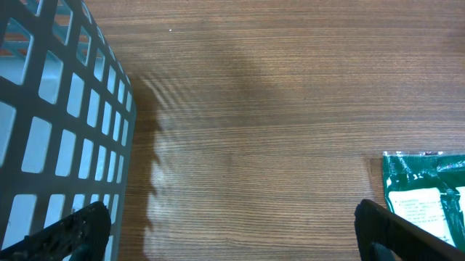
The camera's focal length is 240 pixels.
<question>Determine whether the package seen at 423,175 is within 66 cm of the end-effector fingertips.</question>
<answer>Yep</answer>
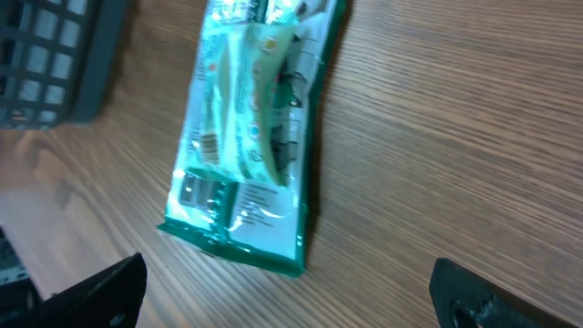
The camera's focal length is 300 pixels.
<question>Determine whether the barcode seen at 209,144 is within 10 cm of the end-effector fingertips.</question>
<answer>Nope</answer>
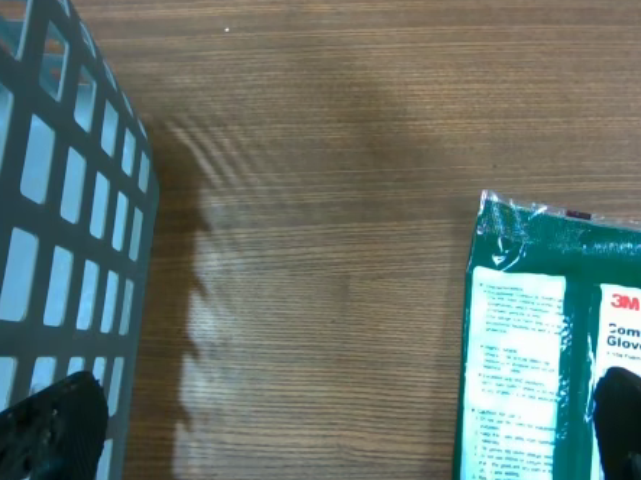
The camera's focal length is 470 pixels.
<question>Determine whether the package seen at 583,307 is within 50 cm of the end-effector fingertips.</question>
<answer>Yep</answer>
